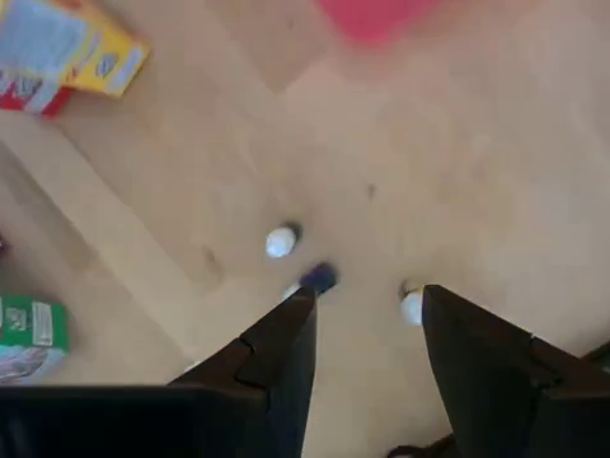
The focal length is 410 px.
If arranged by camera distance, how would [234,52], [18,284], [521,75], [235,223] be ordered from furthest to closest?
[18,284]
[235,223]
[234,52]
[521,75]

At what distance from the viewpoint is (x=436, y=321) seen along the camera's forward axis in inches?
3.63

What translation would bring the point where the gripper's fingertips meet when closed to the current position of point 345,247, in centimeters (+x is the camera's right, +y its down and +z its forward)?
(1.3, -0.6, 19.0)

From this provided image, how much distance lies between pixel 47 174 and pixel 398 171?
0.865ft

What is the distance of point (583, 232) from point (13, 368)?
1.413 ft

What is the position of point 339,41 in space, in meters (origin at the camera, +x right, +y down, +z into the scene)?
(0.023, -0.124, 0.272)

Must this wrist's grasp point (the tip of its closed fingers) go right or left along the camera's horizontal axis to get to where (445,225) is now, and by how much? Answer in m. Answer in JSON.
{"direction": "right", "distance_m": 0.082}

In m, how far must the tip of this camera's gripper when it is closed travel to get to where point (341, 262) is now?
0.19

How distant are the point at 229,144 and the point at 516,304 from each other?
23.6 cm

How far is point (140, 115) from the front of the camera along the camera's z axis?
30.2 cm

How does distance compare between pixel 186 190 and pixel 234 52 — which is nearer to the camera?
pixel 234 52

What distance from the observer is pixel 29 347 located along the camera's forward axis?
31.1cm

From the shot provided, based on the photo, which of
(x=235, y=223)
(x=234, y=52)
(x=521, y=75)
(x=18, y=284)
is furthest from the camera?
(x=18, y=284)

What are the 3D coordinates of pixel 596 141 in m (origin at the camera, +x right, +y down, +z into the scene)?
(0.192, -0.057, 0.258)

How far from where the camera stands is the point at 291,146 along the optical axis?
290 mm

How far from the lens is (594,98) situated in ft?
0.83

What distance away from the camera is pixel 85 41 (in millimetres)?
243

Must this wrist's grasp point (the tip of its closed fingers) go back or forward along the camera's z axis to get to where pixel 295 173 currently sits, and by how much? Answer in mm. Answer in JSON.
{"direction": "forward", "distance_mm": 185}

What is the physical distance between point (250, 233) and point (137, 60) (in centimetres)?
14.2

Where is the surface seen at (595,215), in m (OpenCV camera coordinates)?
(0.197, -0.009, 0.267)

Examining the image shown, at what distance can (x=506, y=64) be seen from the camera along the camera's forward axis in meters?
0.26

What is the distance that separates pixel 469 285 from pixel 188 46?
25.9 centimetres

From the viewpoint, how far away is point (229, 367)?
0.06 m

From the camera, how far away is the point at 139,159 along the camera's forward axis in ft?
1.01

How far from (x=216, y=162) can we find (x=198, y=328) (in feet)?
0.43

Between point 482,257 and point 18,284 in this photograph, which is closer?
point 482,257
